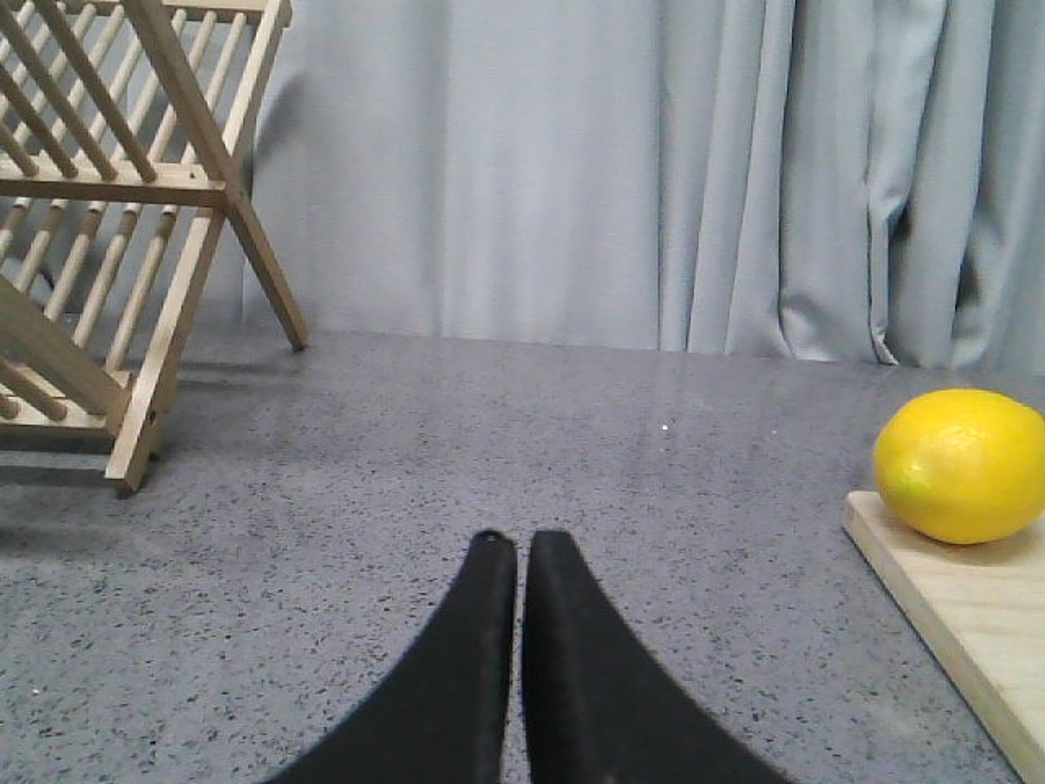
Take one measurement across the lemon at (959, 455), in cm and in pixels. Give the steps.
Real span: about 6.6 cm
Edges: (959, 389), (959, 543)
Apparent span = 543 - 389 = 154 px
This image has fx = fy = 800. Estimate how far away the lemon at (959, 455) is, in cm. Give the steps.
Depth = focal length * real span / apparent span = 800 * 6.6 / 154 = 34.3 cm
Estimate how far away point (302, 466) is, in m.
0.442
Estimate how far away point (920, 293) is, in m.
0.692
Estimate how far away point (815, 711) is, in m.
0.271
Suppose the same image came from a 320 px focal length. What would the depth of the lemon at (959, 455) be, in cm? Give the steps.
Depth = focal length * real span / apparent span = 320 * 6.6 / 154 = 13.7 cm
